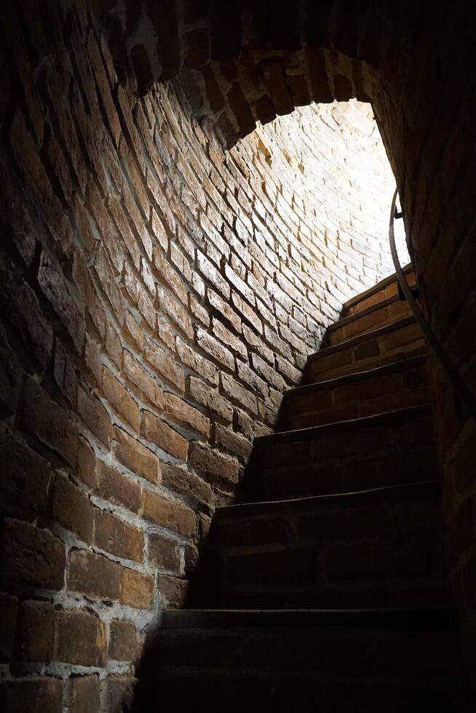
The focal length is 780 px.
depth at the brick step located at x=330, y=548 - 2.25m
closer one (point x=130, y=588, point x=28, y=500) - point x=28, y=500
distance to point x=244, y=458 minus distance to point x=402, y=551 - 0.66m
the worn stair tread located at x=313, y=618 z-depth - 1.97m
depth reading for the red brick located at x=61, y=300 - 1.81m
